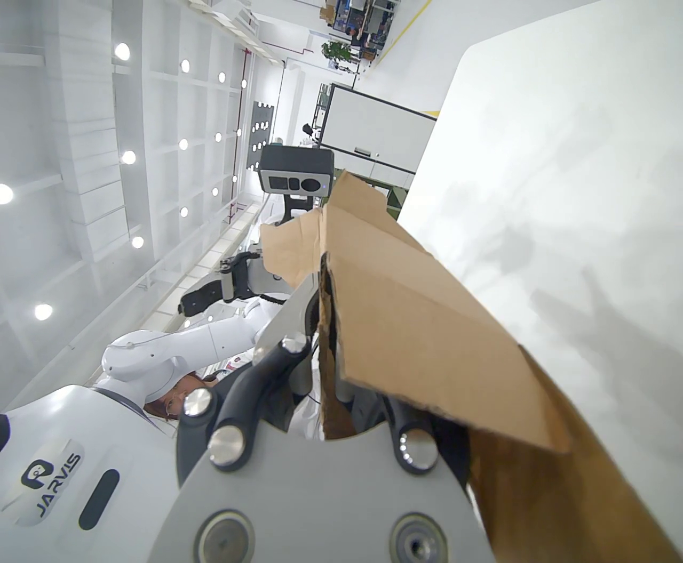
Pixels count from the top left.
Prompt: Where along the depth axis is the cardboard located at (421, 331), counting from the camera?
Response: ~3.0 in

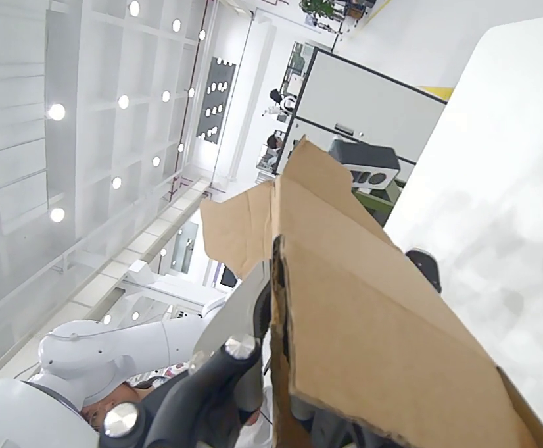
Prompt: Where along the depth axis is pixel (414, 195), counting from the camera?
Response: ~21.4 in

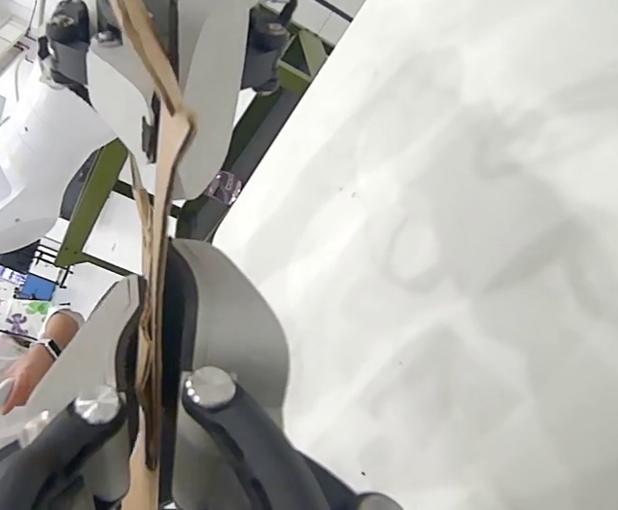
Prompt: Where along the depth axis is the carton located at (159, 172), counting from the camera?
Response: ~4.4 in

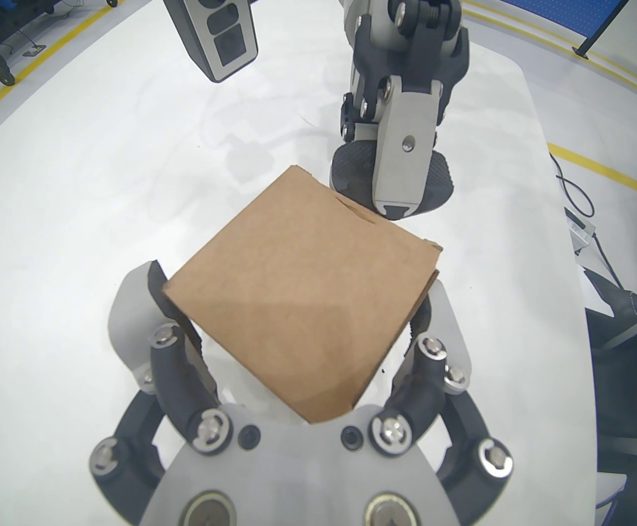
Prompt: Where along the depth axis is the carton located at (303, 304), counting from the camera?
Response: ~3.5 in

